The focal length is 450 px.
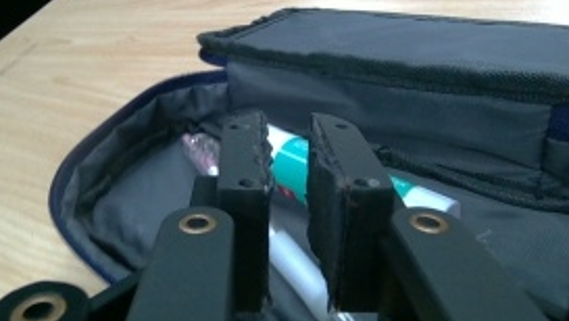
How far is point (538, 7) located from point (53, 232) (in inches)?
11.78

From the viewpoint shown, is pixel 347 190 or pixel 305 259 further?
pixel 305 259

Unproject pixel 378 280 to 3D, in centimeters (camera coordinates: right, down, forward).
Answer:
(1.6, 2.1, 8.2)

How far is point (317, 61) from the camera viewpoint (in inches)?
7.97

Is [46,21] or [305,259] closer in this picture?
[305,259]

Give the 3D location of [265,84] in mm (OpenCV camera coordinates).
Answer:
(-10, -39, 227)

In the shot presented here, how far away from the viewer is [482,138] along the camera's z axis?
0.18m

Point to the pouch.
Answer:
(121, 178)

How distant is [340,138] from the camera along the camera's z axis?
9.4 cm

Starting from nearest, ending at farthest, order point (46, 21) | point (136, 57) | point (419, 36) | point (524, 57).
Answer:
point (524, 57) < point (419, 36) < point (136, 57) < point (46, 21)

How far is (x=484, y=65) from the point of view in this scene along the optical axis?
16.8 centimetres

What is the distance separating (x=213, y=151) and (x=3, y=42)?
374mm

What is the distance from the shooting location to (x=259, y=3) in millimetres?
359

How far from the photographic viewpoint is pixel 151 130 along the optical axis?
23.7 cm

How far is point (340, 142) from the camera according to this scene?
9.2 cm

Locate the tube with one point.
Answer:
[299,161]

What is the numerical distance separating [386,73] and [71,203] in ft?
0.47

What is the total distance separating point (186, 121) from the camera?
24.9cm

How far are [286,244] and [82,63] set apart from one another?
28.9 centimetres
